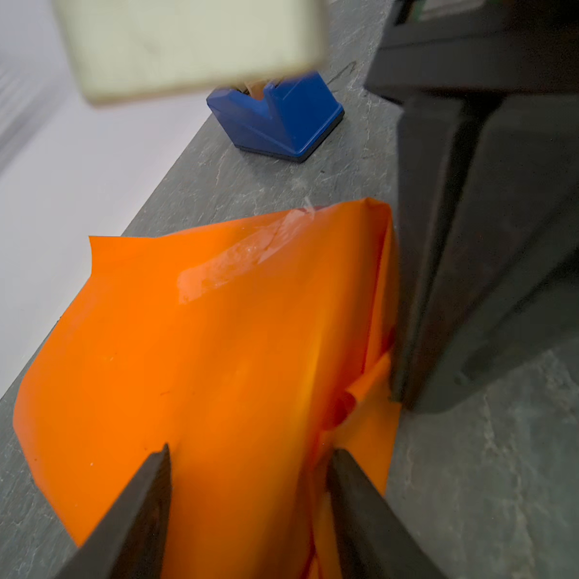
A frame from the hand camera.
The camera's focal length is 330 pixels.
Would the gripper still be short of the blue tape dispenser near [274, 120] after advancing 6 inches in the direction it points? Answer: yes
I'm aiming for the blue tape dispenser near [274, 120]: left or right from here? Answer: right
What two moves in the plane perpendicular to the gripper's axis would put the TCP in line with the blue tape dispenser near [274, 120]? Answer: 1.3 inches to the right and 3.1 inches up
